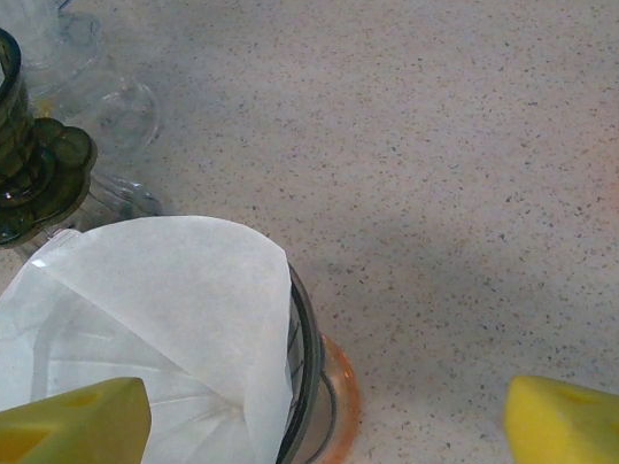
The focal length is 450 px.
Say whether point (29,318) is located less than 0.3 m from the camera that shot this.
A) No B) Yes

B) Yes

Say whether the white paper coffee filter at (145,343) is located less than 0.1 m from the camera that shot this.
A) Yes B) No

B) No

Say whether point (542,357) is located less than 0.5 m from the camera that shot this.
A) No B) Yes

B) Yes

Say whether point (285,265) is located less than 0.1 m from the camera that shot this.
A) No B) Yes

A) No

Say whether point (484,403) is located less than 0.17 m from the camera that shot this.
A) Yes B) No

B) No

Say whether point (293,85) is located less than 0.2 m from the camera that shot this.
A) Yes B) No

B) No

